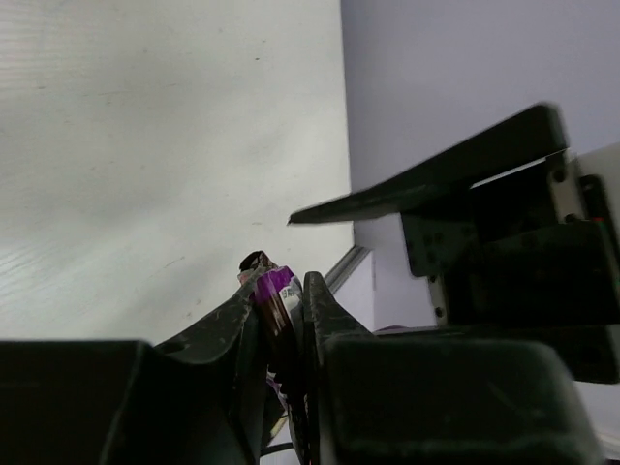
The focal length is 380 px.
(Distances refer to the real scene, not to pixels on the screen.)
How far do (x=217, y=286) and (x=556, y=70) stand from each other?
18.65 inches

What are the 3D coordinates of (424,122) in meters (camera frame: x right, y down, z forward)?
(0.181, -0.168, 0.560)

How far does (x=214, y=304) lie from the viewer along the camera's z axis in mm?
365

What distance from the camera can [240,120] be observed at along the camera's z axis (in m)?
0.357

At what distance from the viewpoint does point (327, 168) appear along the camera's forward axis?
1.713 ft

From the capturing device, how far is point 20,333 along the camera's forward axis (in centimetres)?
22.1

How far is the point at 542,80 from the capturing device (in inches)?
18.49

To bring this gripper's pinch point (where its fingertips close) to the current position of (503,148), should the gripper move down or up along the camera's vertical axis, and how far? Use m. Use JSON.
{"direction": "up", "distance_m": 0.054}

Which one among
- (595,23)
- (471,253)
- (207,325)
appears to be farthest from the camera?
(595,23)

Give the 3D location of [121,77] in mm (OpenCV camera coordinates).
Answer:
(-121, -106, 251)

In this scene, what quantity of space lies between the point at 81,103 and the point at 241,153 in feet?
0.506

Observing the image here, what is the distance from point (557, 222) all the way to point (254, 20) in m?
0.314

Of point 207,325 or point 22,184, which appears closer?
point 207,325

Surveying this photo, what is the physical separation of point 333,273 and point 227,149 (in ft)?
0.995

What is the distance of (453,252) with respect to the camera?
7.90 inches

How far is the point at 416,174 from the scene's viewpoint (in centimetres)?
17.9

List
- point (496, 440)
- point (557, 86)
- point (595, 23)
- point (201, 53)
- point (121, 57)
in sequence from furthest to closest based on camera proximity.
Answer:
1. point (557, 86)
2. point (595, 23)
3. point (201, 53)
4. point (121, 57)
5. point (496, 440)

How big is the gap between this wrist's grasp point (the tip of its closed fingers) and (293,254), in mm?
326

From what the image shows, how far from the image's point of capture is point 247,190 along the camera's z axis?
1.249 feet

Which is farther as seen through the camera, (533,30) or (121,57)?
(533,30)

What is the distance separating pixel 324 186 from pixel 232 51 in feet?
0.746

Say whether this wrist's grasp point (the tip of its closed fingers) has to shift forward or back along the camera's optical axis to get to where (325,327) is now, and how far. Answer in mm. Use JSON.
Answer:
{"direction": "back", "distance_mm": 62}

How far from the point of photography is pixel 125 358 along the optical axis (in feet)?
0.111

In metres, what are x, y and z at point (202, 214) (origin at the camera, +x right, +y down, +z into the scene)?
(-0.087, -0.019, 0.333)

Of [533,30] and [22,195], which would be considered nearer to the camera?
[22,195]

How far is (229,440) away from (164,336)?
0.270 metres

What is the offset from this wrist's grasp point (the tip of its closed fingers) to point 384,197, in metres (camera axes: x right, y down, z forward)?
(0.044, -0.035, 0.032)
